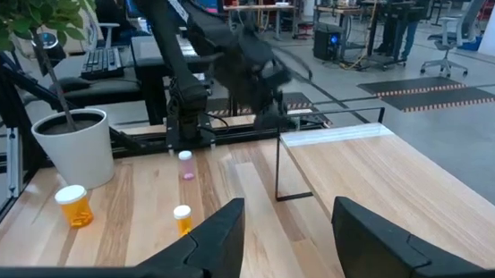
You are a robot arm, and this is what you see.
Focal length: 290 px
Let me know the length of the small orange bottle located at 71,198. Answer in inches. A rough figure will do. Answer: 3 inches
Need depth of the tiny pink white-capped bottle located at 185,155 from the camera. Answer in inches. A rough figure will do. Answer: 24 inches
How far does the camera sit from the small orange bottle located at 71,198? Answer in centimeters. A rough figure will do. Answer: 49 centimeters
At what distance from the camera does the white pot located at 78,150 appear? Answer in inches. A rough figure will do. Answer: 22 inches
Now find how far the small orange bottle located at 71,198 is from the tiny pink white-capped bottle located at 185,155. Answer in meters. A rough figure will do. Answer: 0.22 meters
